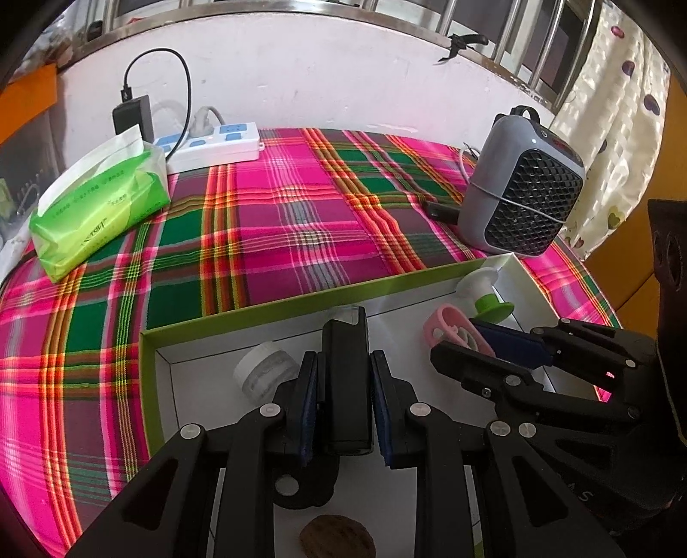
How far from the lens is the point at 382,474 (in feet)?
0.340

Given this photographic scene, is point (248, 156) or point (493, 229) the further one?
point (248, 156)

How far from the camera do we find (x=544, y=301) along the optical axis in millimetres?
152

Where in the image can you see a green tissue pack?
(99, 206)

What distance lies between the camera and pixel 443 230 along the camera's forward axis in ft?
0.775

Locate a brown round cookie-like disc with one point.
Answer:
[337,539]

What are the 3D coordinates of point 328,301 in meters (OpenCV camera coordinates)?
(-0.007, 0.005, 0.126)

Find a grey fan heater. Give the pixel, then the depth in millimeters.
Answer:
[522,189], 162 millimeters

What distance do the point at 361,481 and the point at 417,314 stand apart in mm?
105

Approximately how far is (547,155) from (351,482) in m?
0.249

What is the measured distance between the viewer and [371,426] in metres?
0.093

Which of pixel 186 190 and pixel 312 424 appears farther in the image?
pixel 186 190

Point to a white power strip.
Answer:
[215,146]

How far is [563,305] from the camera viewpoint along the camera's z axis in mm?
211

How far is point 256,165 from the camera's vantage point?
251 millimetres

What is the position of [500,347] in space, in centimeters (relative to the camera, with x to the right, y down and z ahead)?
(8.8, 3.1, 12.7)

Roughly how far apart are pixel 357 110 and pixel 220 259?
0.365 meters

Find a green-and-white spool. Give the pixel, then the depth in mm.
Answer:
[487,292], 154 mm

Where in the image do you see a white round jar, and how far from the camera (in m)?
(264,371), 0.103 m

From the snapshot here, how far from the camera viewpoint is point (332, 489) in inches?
3.42

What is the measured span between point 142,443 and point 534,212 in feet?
1.037

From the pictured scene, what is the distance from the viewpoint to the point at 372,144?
1.135 ft

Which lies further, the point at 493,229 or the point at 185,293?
the point at 493,229
